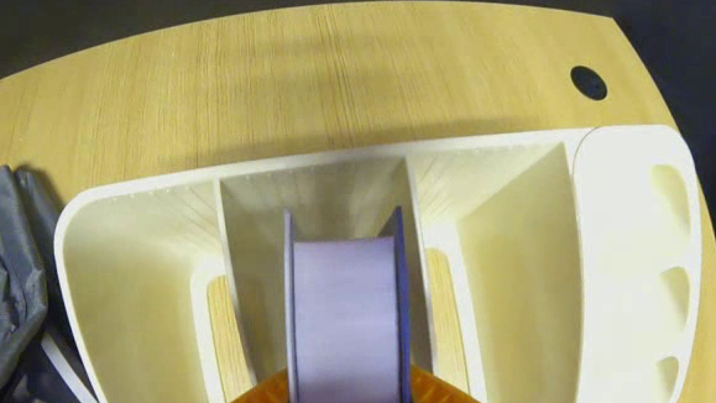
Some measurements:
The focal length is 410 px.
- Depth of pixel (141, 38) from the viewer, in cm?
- 38.7 centimeters.
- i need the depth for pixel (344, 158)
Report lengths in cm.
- 17.2 centimeters.
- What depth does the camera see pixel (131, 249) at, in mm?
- 213 millimeters.
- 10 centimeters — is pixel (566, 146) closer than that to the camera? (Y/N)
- N.
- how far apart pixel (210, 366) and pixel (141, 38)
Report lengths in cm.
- 41.7 centimeters.
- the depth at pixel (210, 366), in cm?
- 29.9 centimeters.
